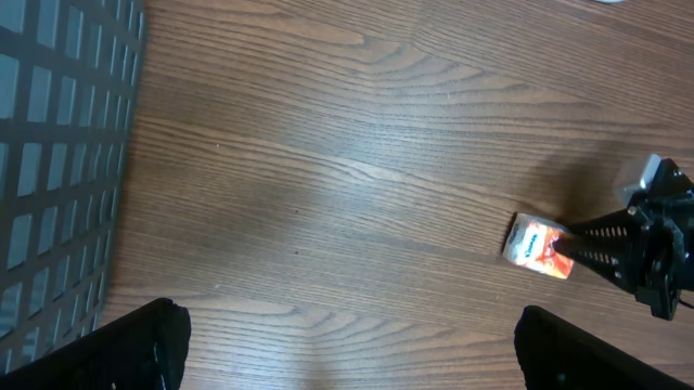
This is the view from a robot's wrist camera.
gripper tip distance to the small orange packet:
34.7 cm
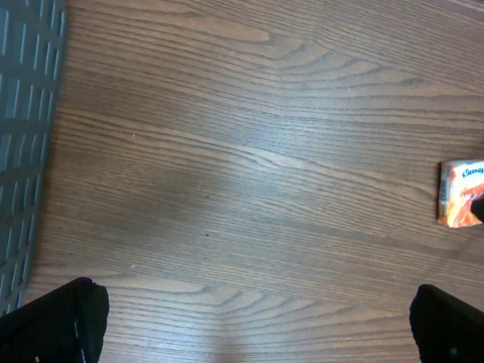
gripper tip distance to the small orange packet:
38.0 cm
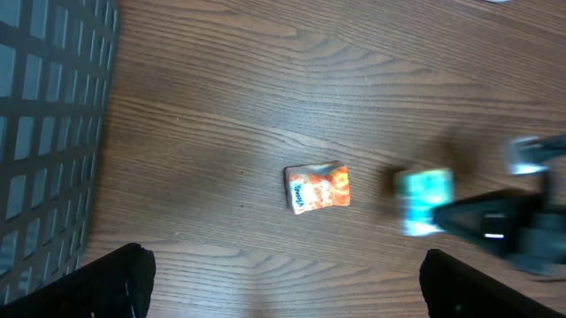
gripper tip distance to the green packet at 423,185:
28.3 cm
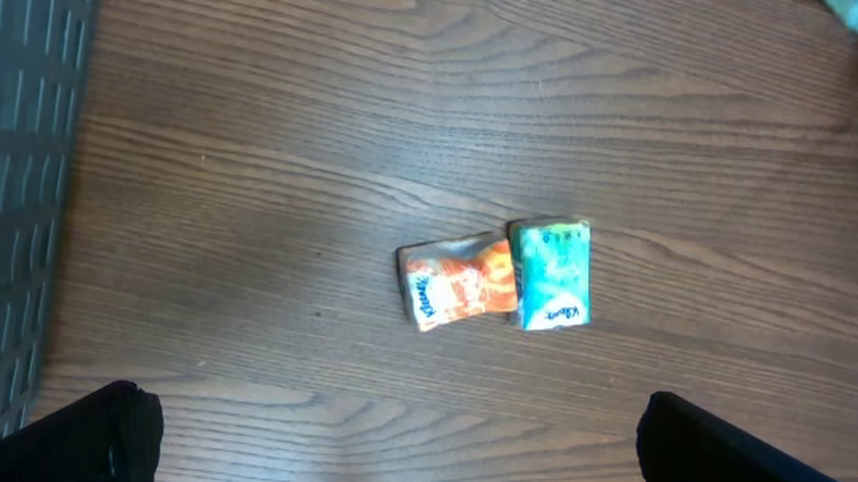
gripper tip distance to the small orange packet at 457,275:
24.9 cm
